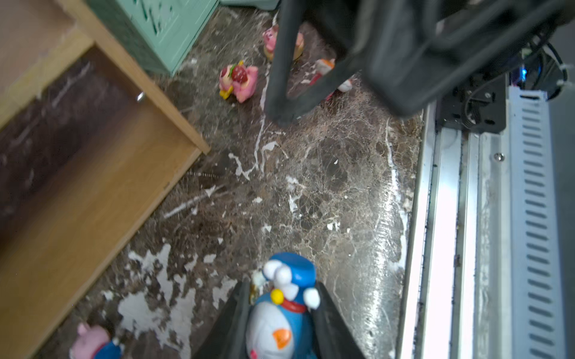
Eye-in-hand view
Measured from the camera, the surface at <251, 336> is 3 inches away.
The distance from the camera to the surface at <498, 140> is 10 inches.
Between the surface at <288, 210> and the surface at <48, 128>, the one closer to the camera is the surface at <288, 210>.
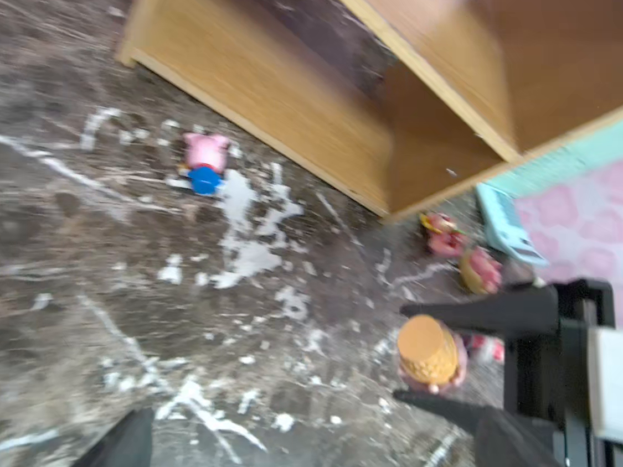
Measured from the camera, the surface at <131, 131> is 12 inches away.
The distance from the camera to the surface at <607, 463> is 7 inches.
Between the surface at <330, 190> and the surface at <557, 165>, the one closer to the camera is the surface at <330, 190>.
